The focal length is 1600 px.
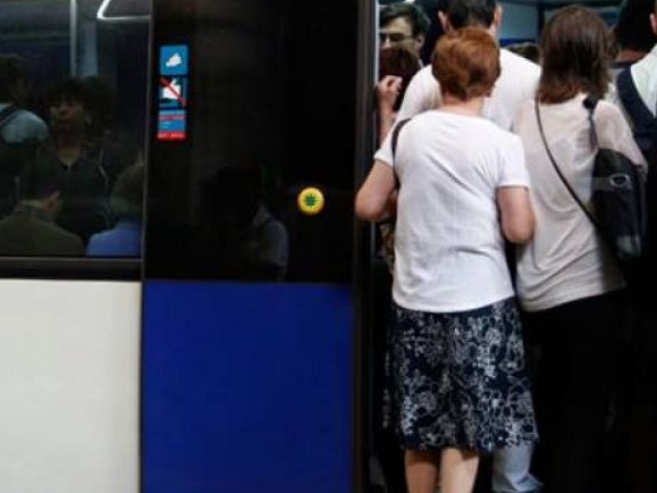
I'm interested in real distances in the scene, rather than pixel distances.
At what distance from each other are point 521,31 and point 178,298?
1.97 meters

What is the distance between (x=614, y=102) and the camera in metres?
5.07

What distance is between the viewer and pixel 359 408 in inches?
197

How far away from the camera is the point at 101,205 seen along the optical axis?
5384mm

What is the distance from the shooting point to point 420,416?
4.88m

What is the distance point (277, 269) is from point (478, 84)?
856mm

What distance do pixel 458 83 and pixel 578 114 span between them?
37 centimetres

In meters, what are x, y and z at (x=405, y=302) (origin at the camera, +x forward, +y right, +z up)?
(4.93, 0.23, -0.17)

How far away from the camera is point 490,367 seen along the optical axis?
15.8 ft

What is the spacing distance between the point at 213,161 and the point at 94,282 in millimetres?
581

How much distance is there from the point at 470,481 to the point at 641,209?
0.96 metres

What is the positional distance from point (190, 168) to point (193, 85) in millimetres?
274

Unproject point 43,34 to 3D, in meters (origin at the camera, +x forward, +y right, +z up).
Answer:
(5.48, -0.99, 0.74)

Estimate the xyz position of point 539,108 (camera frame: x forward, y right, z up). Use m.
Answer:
(5.02, 0.64, 0.43)

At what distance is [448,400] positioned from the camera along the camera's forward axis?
485 cm

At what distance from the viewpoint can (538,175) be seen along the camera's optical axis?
4.95 m

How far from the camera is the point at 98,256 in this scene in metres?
5.36

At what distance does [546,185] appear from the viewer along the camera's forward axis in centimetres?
494
